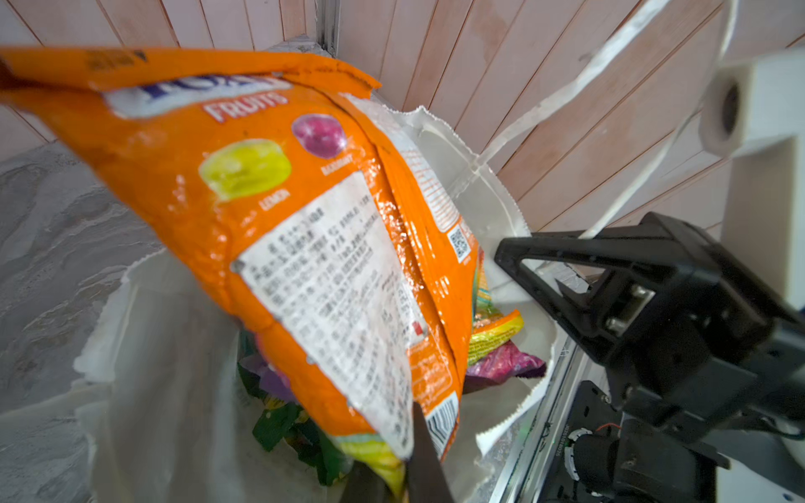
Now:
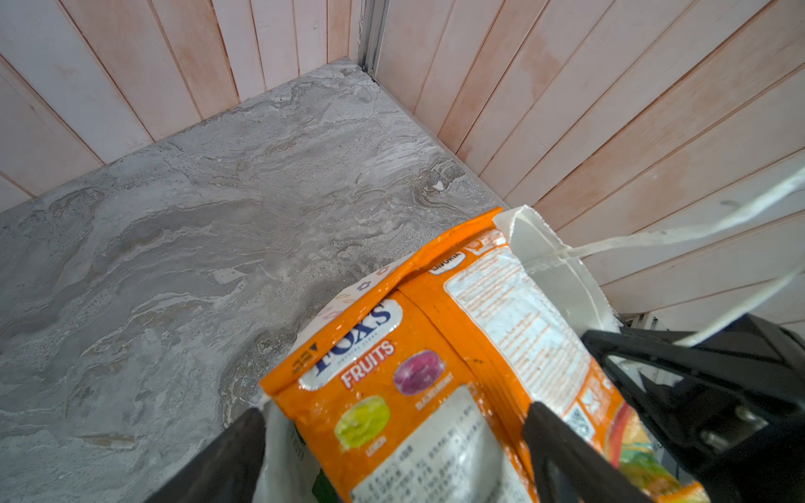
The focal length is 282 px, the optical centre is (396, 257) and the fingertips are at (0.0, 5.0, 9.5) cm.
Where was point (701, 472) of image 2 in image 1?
[607, 359]
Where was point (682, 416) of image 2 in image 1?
[587, 311]
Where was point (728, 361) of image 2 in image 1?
[621, 243]
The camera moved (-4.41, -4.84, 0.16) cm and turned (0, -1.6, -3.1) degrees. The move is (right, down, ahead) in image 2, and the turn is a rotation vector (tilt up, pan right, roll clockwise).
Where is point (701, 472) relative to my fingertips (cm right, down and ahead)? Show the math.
Same point in image 1: (607, 359)
Lens distortion: small
Corrected for the turn = (607, 359) rotated by (0, 1.6, 3.1) degrees = (614, 373)
Disparity in y = 373 − 472 = -99 px
Pixels from centre = 373 − 257 = 116 px
Depth = (focal length × move down − pixels from centre × move ahead) ÷ disparity = (282 × (-4.84) − 116 × 0.16) ÷ (-99) = (-1364.88 − 18.56) ÷ (-99) = -1383.44 ÷ (-99) = 14.0 cm
Right of the camera ≈ 15.3 cm
Down from the camera ≈ 10.0 cm
Offset = (right, down, depth) − fingertips = (15.3, 10.0, 14.0) − (0.0, 5.0, 9.5) = (15.3, 5.0, 4.5) cm
Between the fingers? no
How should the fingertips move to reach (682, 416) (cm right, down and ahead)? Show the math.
Same point in image 1: (587, 311)
Lens distortion: small
Corrected for the turn = (587, 311) rotated by (0, 1.6, 3.1) degrees = (595, 323)
Disparity in y = 323 − 416 = -93 px
Pixels from centre = 323 − 257 = 66 px
Depth = (focal length × move down − pixels from centre × move ahead) ÷ disparity = (282 × (-4.84) − 66 × 0.16) ÷ (-93) = (-1364.88 − 10.56) ÷ (-93) = -1375.44 ÷ (-93) = 14.8 cm
Right of the camera ≈ 15.1 cm
Down from the camera ≈ 7.9 cm
Offset = (right, down, depth) − fingertips = (15.1, 7.9, 14.8) − (0.0, 5.0, 9.5) = (15.1, 2.9, 5.3) cm
Between the fingers? no
